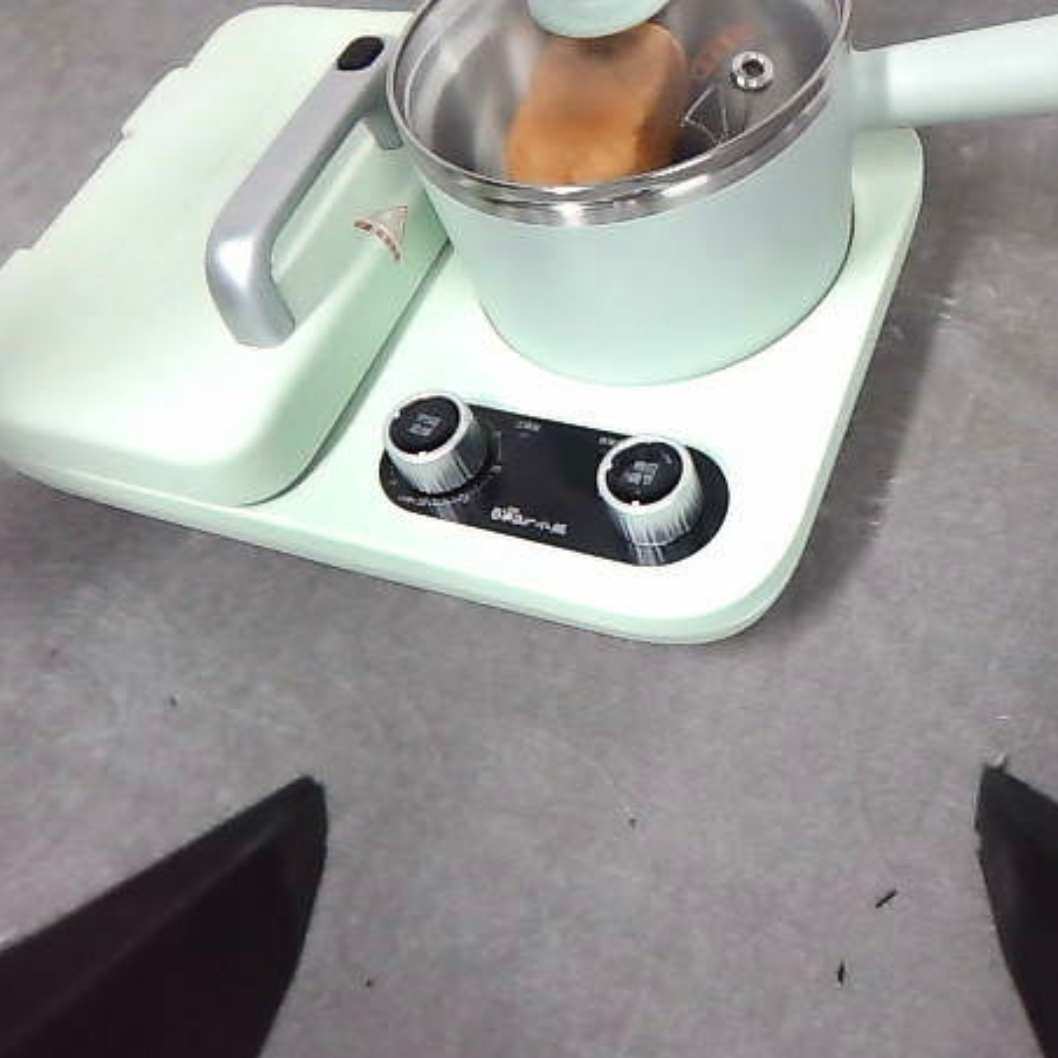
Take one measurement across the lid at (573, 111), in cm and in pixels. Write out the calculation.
True size ≈ 14.2 cm
Opposite edges: (394, 111), (815, 111)
Size in the image = 815 - 394 = 421 px
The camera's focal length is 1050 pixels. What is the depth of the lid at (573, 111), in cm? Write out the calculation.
Distance from the camera = focal length × true size / size in the image = 1050 × 14.2 / 421 = 35.4 cm
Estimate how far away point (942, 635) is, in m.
0.379
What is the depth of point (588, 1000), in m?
0.338
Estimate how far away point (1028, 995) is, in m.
0.109
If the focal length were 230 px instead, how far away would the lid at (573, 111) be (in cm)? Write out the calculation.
Distance from the camera = focal length × true size / size in the image = 230 × 14.2 / 421 = 7.8 cm
